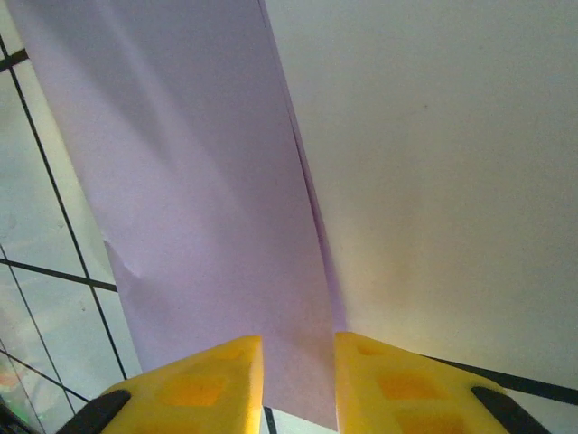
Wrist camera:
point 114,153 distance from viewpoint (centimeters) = 12.6
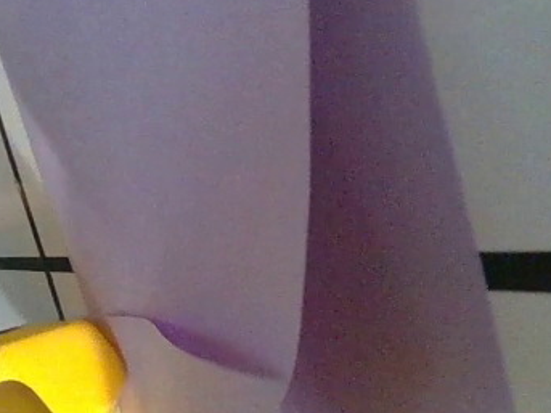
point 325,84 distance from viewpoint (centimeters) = 7.2
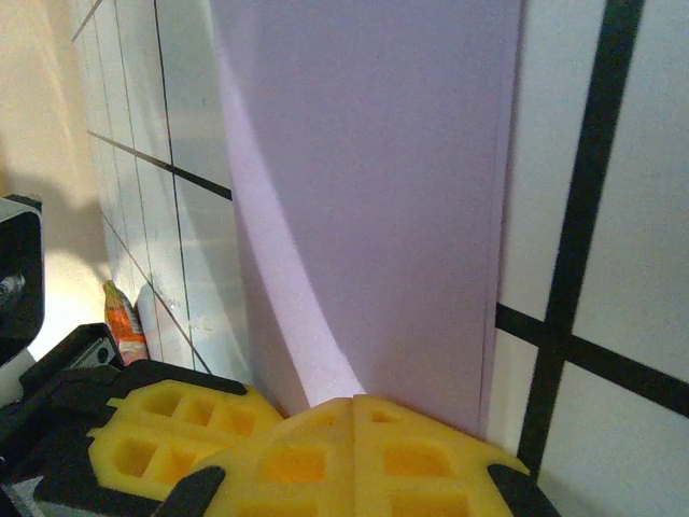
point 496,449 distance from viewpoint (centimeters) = 6.6
